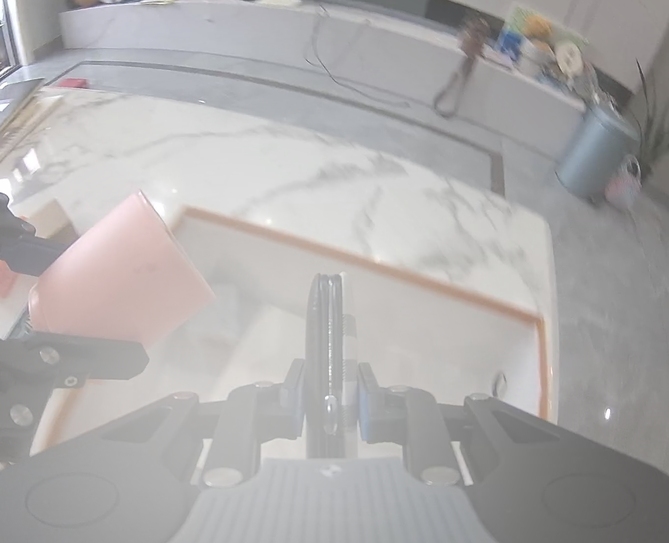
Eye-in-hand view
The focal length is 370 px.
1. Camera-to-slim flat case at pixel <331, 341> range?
About 0.12 metres.
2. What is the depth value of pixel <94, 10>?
Estimated at 1.49 metres.
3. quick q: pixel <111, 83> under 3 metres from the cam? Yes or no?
yes
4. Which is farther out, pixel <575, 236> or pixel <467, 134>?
Probably pixel <467, 134>.
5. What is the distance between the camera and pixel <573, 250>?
1.13 metres, roughly.
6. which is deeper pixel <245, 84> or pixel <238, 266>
That would be pixel <245, 84>.
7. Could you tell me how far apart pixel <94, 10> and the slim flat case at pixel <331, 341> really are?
It comes to 2.63 metres.
